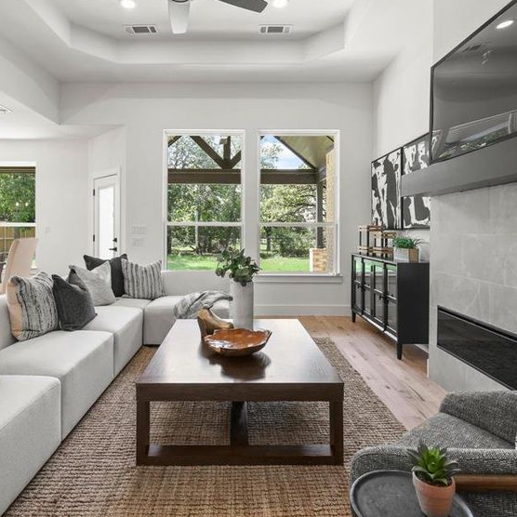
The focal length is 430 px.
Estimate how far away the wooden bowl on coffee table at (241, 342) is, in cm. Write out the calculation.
Endpoints: (203, 340), (268, 340)
Physical size ≈ 38.0 cm
Apparent size = 268 - 203 = 65 px
Distance = focal length * physical size / apparent size = 430 * 38.0 / 65 = 251.4 cm
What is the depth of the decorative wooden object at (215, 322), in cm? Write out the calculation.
Endpoints: (200, 335), (233, 323)
Physical size ≈ 22.1 cm
Apparent size = sqrt((233 - 200)^2 + (335 - 323)^2) = 35 px
Distance = focal length * physical size / apparent size = 430 * 22.1 / 35 = 271.5 cm
